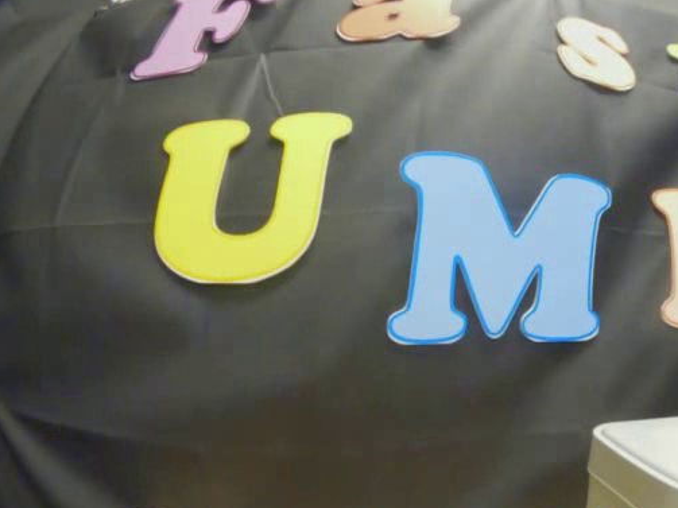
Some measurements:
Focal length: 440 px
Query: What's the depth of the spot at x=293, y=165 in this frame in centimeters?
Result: 70.8 centimetres
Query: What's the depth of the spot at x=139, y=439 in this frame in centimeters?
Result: 64.4 centimetres
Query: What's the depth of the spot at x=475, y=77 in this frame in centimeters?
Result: 74.6 centimetres
